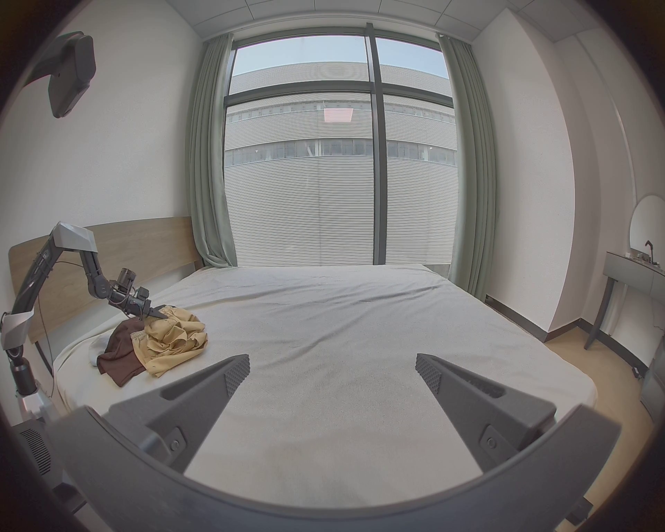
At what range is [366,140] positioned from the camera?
1362 mm

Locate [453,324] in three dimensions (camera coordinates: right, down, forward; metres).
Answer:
(0.464, 0.221, 0.589)

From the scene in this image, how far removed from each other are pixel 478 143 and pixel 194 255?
266.9 centimetres

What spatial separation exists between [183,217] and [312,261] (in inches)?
46.80

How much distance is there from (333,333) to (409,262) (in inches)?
46.27

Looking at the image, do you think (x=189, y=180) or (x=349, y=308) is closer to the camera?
(x=349, y=308)

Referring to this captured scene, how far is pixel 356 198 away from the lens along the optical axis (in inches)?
58.71

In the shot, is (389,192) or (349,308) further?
(389,192)

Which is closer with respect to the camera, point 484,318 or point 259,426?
point 259,426

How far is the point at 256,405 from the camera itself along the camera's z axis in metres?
0.326

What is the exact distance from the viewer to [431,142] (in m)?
1.263

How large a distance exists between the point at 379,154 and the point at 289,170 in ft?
2.471

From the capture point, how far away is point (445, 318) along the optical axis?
637mm

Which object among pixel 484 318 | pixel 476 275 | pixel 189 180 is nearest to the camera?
pixel 484 318

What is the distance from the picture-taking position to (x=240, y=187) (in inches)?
55.49

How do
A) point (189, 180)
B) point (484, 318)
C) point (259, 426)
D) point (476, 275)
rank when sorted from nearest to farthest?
point (259, 426), point (484, 318), point (189, 180), point (476, 275)

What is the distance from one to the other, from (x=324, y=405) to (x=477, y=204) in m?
1.778

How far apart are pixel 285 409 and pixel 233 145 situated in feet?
6.176

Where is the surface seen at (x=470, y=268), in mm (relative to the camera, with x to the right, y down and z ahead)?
(1243, 22, 1364)

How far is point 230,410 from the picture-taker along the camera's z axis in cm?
30.2

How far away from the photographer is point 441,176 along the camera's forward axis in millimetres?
1331

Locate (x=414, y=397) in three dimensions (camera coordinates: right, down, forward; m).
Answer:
(0.186, 0.296, 0.331)

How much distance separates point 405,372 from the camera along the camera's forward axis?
40.6cm
